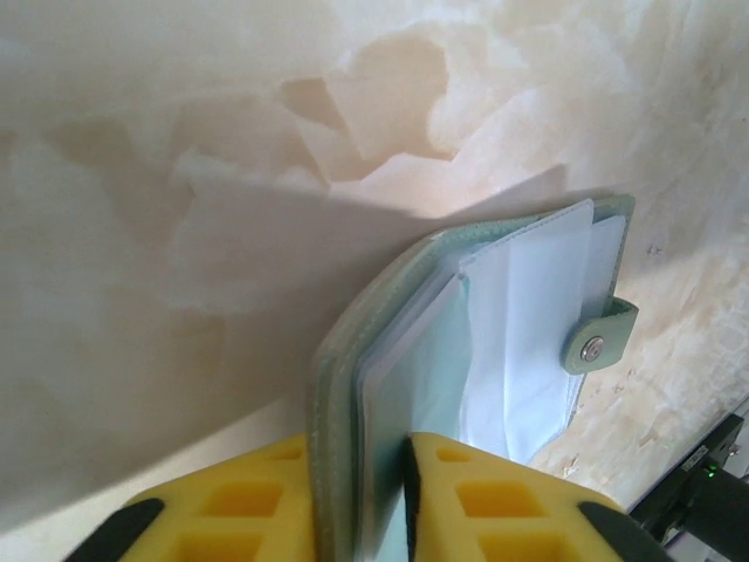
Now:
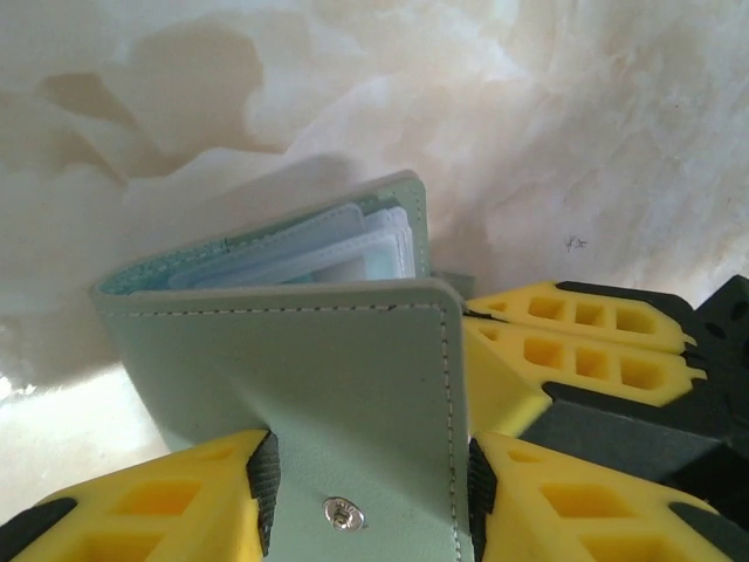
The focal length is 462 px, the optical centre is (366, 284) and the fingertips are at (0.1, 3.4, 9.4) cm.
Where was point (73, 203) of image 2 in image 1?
[285, 205]
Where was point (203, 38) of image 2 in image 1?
[408, 47]
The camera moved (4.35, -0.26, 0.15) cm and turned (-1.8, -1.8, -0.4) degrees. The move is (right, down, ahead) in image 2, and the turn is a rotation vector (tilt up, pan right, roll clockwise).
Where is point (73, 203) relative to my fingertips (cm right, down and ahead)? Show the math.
In image 1: (285, 205)
Lens distortion: small
Without the rotation = (285, 205) rotated by (1.8, 1.8, 0.4) degrees = (300, 190)
Parallax in x = 300 - 73 = 227 px
Pixels from centre = 300 - 366 = -66 px
Depth = (focal length · move right - pixels from centre · move ahead) / parallax = (462 · 4.35 - (-66) · 0.15) / 227 = (2009.7 - (-9.9)) / 227 = 2019.6 / 227 = 8.9 cm
Right of the camera = (x - centre x) · depth / focal length = (73 - 366) · 8.9 / 462 = -5.6 cm
Down from the camera = (y - centre y) · depth / focal length = (203 - 284) · 8.9 / 462 = -1.6 cm
From the fingertips = (right, down, depth) - fingertips = (-5.6, -1.6, 8.9) - (0.1, 3.4, 9.4) = (-5.7, -5.0, -0.5) cm
Between the fingers? no
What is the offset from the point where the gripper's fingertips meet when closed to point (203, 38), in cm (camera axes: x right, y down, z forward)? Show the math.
In image 1: (408, 47)
Lens distortion: small
Without the rotation = (408, 47) rotated by (1.8, 1.8, 0.4) degrees = (425, 28)
Parallax in x = 425 - 203 = 222 px
Pixels from centre = 425 - 366 = 59 px
Depth = (focal length · move right - pixels from centre · move ahead) / parallax = (462 · 4.35 - 59 · 0.15) / 222 = (2009.7 - 8.85) / 222 = 2000.85 / 222 = 9.0 cm
Right of the camera = (x - centre x) · depth / focal length = (203 - 366) · 9.0 / 462 = -3.2 cm
Down from the camera = (y - centre y) · depth / focal length = (38 - 284) · 9.0 / 462 = -4.8 cm
From the fingertips = (right, down, depth) - fingertips = (-3.2, -4.8, 9.0) - (0.1, 3.4, 9.4) = (-3.3, -8.2, -0.4) cm
Between the fingers? no
